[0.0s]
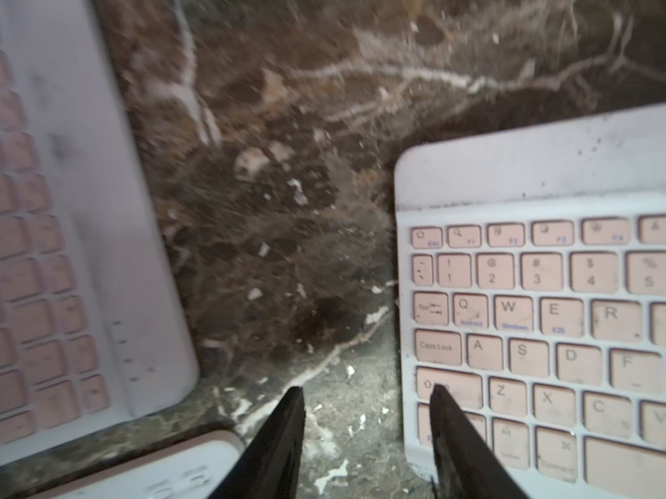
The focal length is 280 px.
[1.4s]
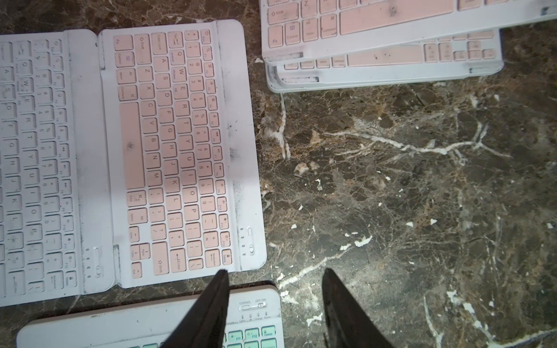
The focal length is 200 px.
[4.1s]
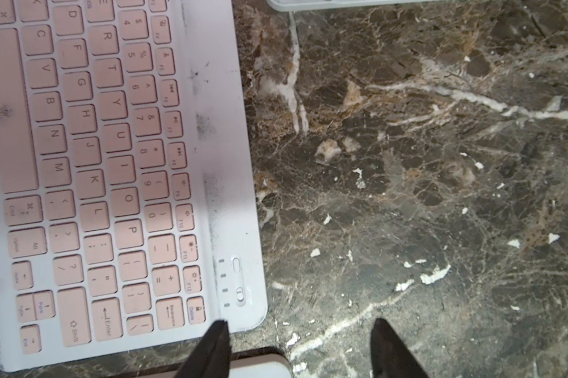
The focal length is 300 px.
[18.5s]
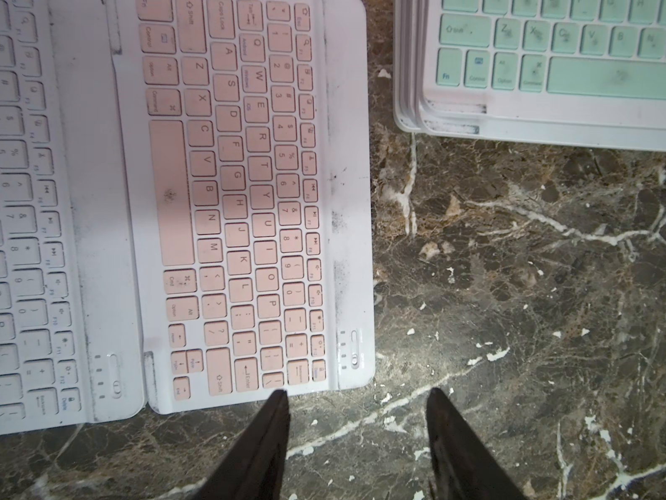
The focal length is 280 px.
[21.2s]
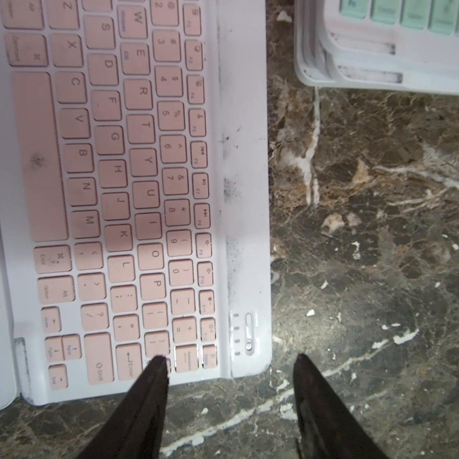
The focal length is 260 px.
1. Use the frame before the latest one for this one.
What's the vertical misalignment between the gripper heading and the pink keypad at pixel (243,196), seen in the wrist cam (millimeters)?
Jog 30 mm up.
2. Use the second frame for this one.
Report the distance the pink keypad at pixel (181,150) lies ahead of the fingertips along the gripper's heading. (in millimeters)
The pink keypad at pixel (181,150): 131 mm.
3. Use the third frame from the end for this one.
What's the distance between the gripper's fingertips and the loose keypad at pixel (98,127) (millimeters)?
155 mm away.
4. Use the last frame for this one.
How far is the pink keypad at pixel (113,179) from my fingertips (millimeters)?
About 114 mm from the pink keypad at pixel (113,179).
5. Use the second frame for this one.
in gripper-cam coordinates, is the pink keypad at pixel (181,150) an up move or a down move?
Shift up.
